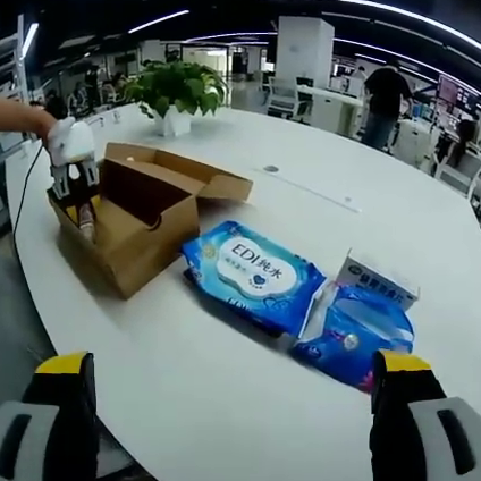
1. Does the blue wipes pack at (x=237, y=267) fall short of being as close to the camera as the leafy potted plant? Format: JSON
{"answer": "no"}
2. Towing the leafy potted plant and the blue wipes pack away from the lens together, is the leafy potted plant the trailing one? Format: JSON
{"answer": "no"}
